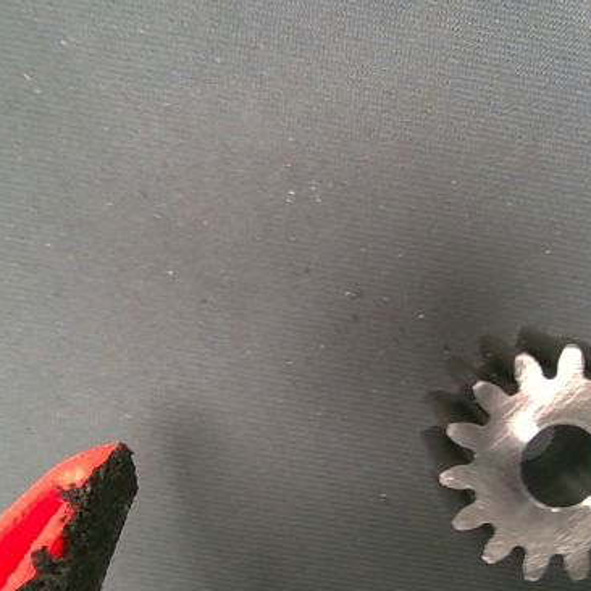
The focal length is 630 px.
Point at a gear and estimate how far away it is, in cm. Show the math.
Location: (570, 401)
Edges: (558, 364), (558, 553)
Span in pixels = 553 - 364 = 189 px
Real span ≈ 3.3 cm
Depth = focal length * real span / span in pixels = 630 * 3.3 / 189 = 11.0 cm
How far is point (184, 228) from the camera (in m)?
0.122
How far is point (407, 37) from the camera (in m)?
0.120
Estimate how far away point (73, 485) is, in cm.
8.2
